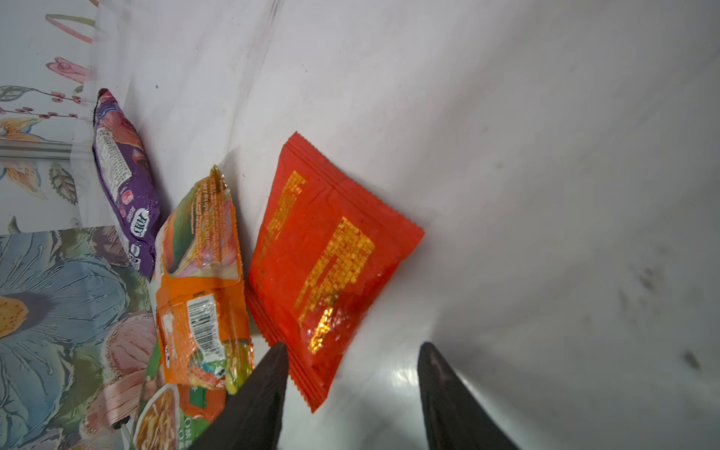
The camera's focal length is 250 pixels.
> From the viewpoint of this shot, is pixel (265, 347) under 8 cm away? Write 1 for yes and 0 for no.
0
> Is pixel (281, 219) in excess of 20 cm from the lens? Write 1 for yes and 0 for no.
0
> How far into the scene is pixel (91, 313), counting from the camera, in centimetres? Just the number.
26.8
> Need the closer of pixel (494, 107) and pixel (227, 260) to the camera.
pixel (494, 107)
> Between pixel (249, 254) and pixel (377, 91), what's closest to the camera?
pixel (377, 91)
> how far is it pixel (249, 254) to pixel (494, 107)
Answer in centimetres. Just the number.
15.8
